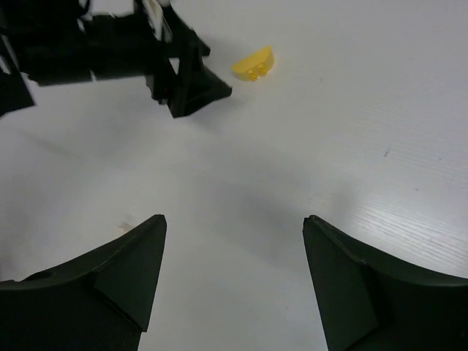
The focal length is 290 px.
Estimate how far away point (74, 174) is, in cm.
53.4
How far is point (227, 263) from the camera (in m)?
0.424
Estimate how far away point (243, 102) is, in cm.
43.6
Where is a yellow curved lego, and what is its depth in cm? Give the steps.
Pixel: (254, 66)
Opposite edges: (237, 76), (273, 56)
Span in pixels = sqrt((273 - 237)**2 + (76 - 56)**2) = 41 px
Real span ~ 5.9 cm
Depth = focal length * real span / span in pixels = 290 * 5.9 / 41 = 41.7 cm
